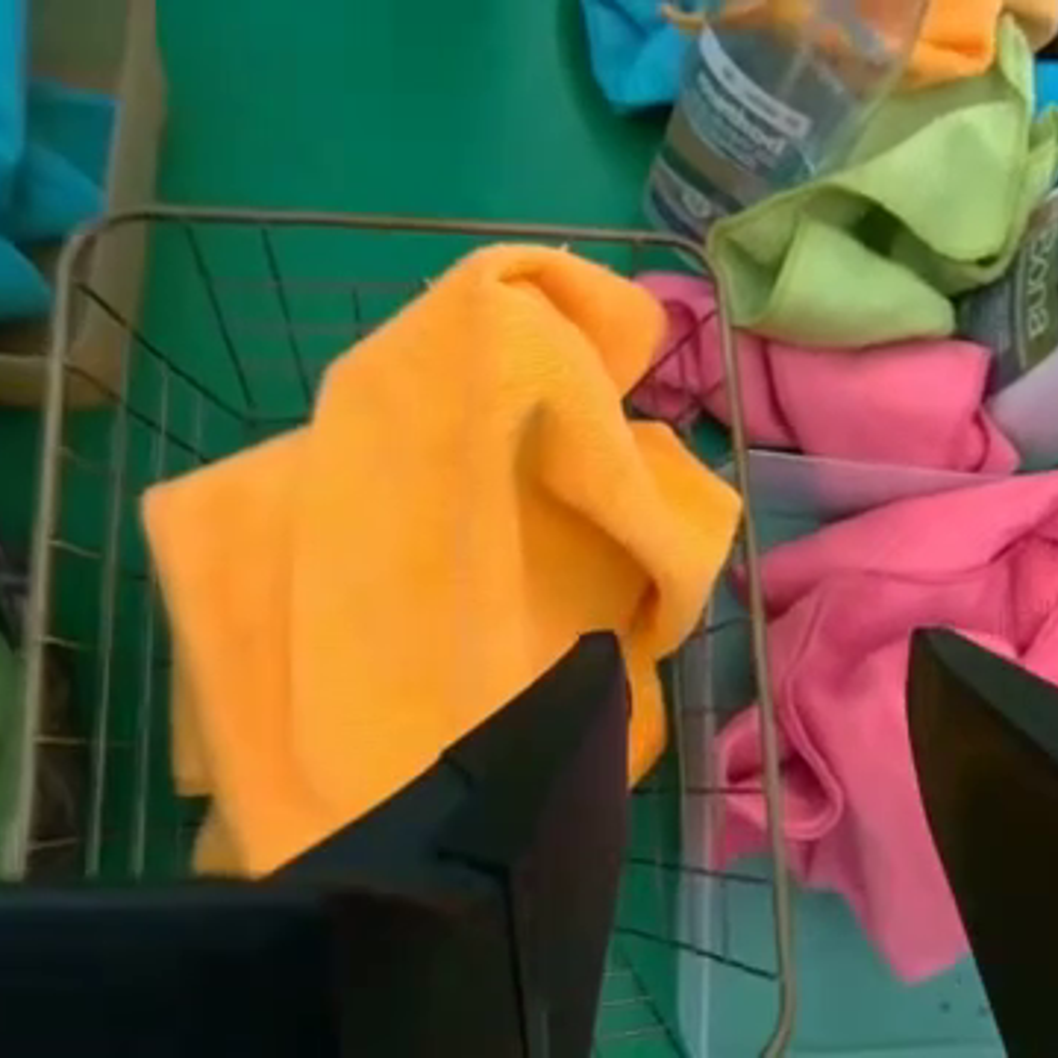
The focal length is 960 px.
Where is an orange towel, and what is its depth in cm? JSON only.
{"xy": [424, 559], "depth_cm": 31.1}
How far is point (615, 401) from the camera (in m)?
0.278
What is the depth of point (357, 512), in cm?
31.7
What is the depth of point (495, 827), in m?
0.064
